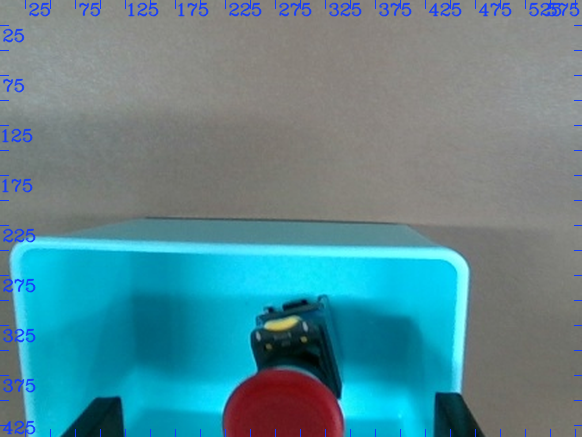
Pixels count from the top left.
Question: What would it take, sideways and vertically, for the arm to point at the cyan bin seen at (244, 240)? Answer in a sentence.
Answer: Slide 1.4 centimeters to the left and 4.9 centimeters up.

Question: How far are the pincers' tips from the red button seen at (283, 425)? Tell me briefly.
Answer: Around 0.6 centimeters, I'd say.

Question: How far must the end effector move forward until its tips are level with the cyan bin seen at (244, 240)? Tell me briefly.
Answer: Estimated 2.0 centimeters.

